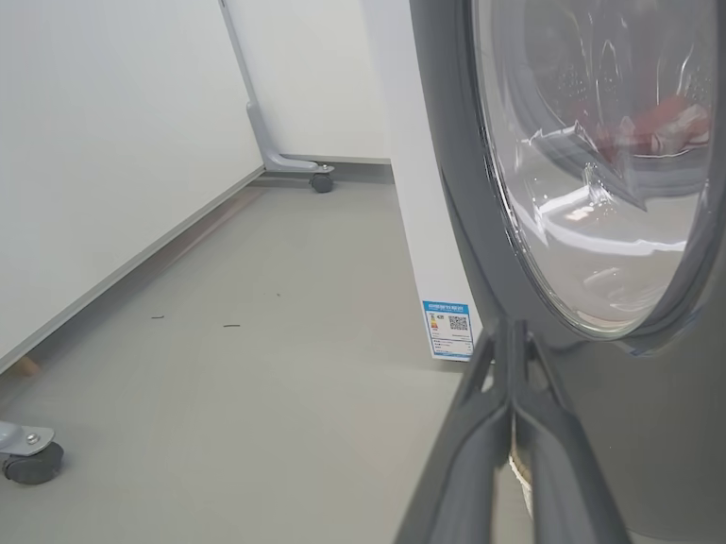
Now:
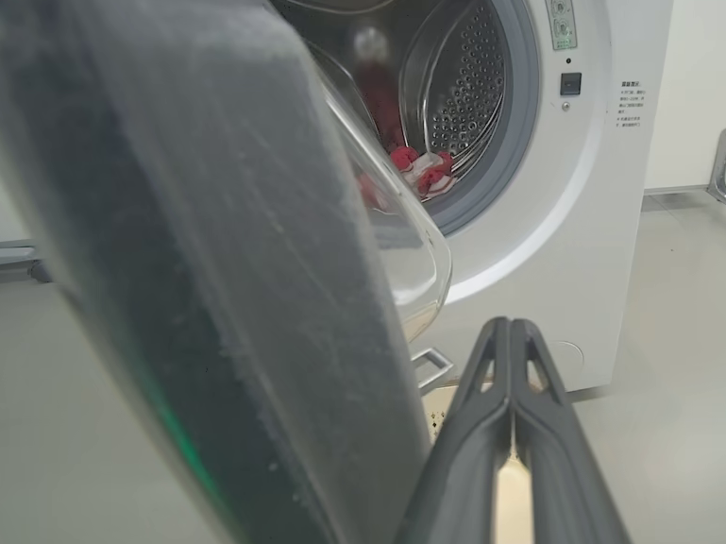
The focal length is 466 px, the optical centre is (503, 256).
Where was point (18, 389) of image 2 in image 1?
[298, 270]
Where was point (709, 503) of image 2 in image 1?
out of view
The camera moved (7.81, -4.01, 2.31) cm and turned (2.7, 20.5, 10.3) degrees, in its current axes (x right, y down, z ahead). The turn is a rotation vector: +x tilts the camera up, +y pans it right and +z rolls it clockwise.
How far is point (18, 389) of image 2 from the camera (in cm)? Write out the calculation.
Match in image 1: (298, 270)
Lens distortion: too large to triangulate
Depth by eye: about 69.4 cm
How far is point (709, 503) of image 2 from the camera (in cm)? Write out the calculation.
Match in image 1: out of view, so can't triangulate
Depth by eye: about 54.2 cm
